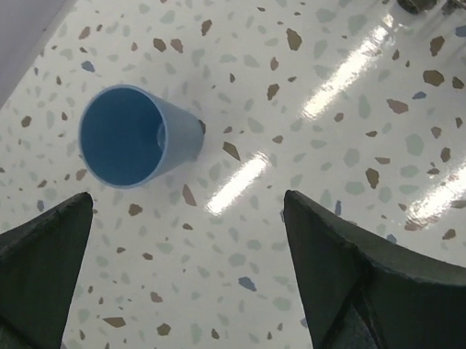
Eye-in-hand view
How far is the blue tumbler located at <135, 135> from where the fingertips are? 244 millimetres
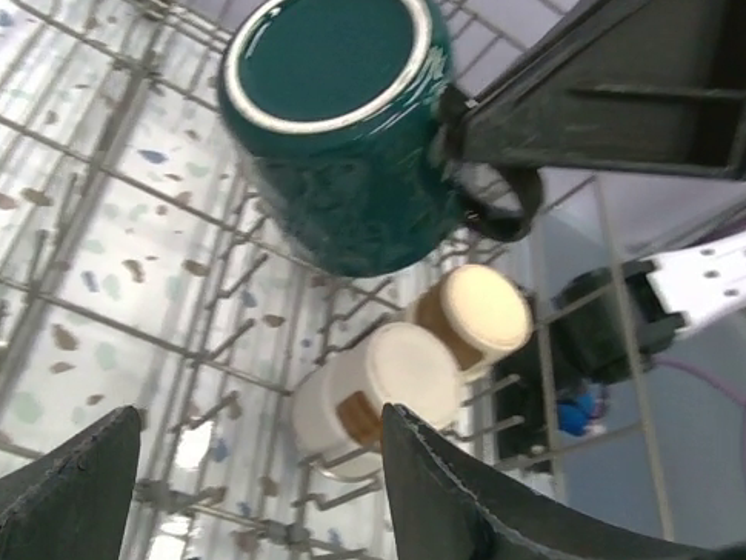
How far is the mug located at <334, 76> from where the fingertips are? 114 millimetres
